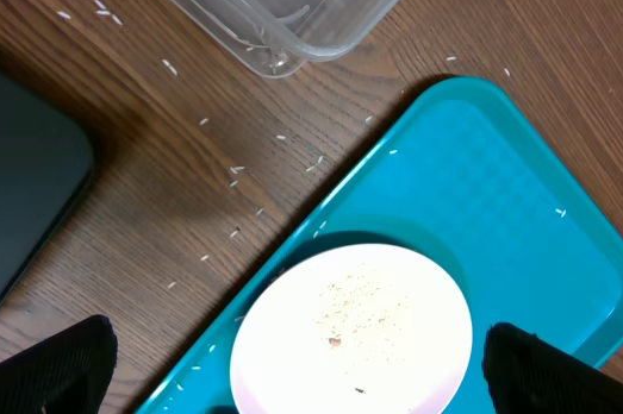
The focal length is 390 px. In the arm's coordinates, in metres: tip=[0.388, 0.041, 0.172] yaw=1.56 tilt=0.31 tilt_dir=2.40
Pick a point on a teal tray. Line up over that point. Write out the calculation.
Teal tray: pixel (460, 192)
Going straight down, the gripper lands at: (245, 193)
Gap right in the picture ≈ 0.162 m
Gap up in the picture ≈ -0.002 m
Picture right, in the arm's axes = (cos(yaw), sin(yaw)) = (cos(1.56), sin(1.56)) = (0.011, 1.000)
Picture up, in the arm's axes = (-sin(yaw), cos(yaw)) = (-1.000, 0.011)
Move = gap right × picture right + gap up × picture up = 0.162 × (0.011, 1.000) + (-0.002) × (-1.000, 0.011) = (0.004, 0.162) m
Goal = tip + move = (0.388, 0.041) + (0.004, 0.162) = (0.392, 0.203) m
Length of the move = √(0.004² + 0.162²) = 0.162 m
Lined up before the move (within 0.02 m)? 0.162 ≥ 0.02, so no
